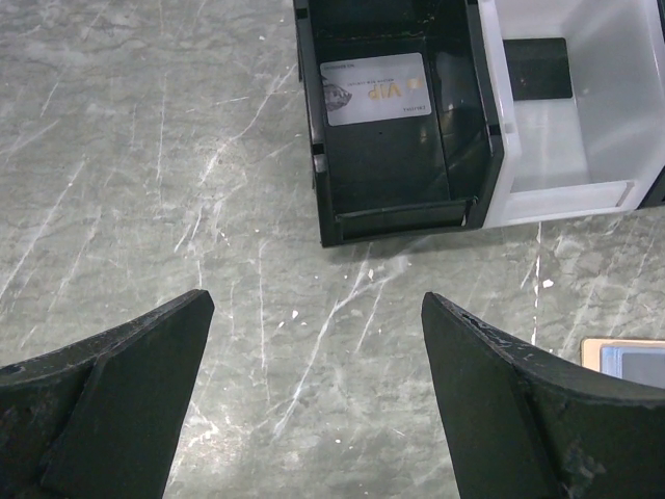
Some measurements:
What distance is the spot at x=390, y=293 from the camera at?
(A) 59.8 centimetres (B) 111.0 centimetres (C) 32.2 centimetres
C
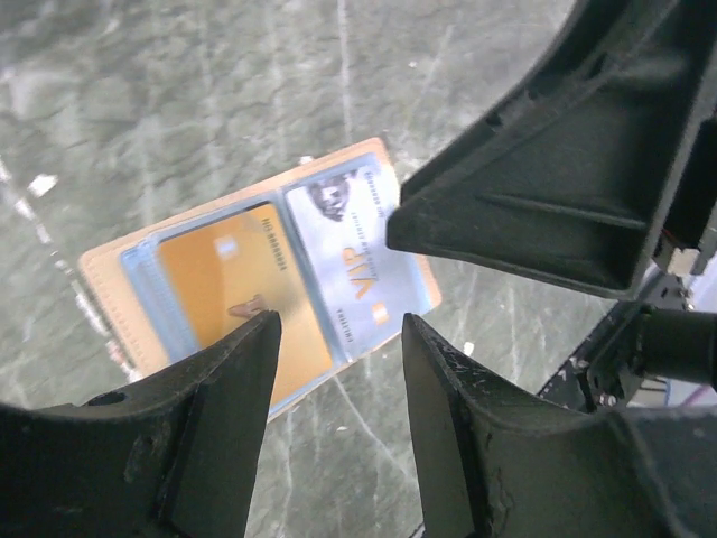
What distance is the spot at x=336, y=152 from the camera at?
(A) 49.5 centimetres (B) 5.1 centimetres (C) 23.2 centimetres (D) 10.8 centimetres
C
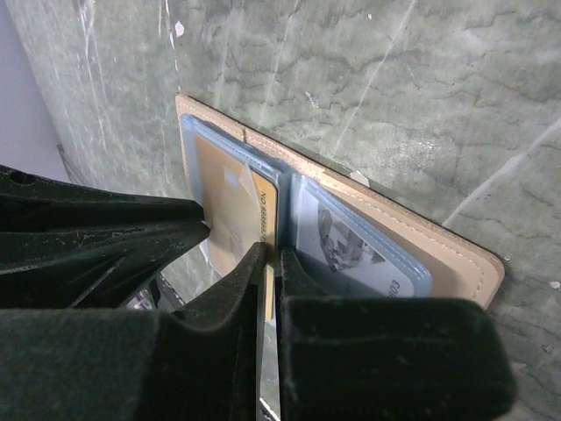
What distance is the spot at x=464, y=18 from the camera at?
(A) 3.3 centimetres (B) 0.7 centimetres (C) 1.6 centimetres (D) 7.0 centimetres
D
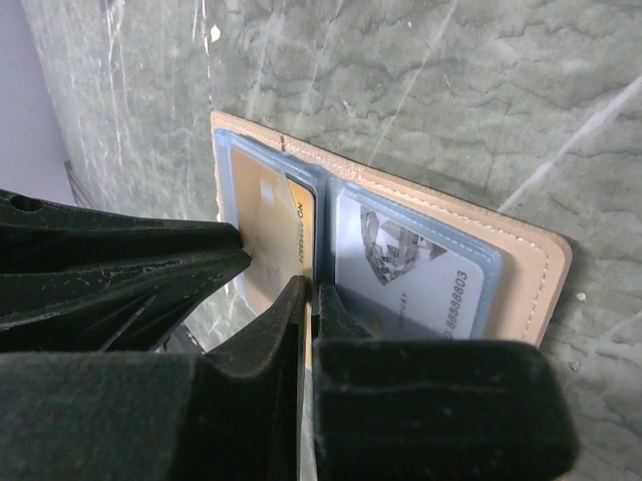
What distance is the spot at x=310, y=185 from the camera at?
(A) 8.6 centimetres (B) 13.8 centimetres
B
